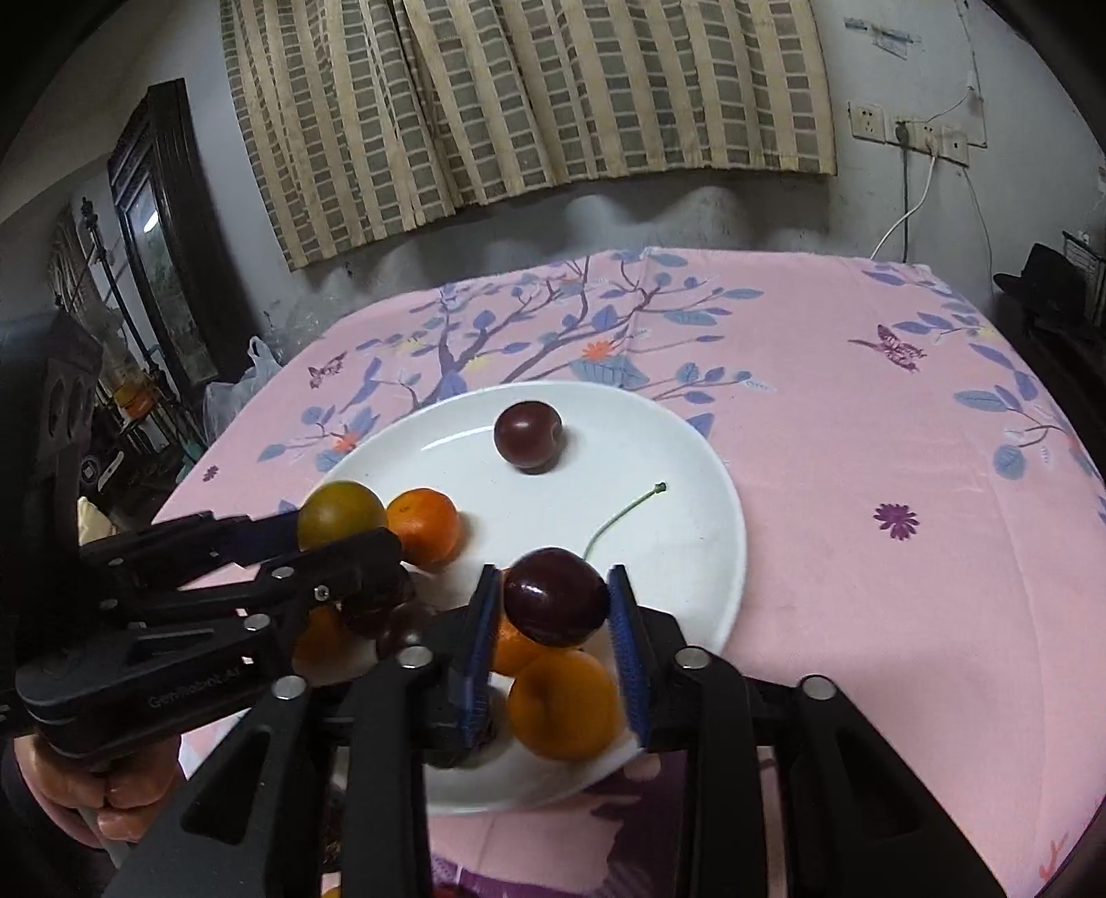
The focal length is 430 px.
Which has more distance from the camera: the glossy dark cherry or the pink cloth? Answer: Ranking the pink cloth and the glossy dark cherry by depth, the farther comes out as the pink cloth.
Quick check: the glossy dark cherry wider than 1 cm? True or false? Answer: true
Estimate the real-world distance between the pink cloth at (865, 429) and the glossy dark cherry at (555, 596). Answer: The distance of the pink cloth from the glossy dark cherry is about 23.6 cm.
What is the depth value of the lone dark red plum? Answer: The image puts the lone dark red plum at a depth of 24.1 cm.
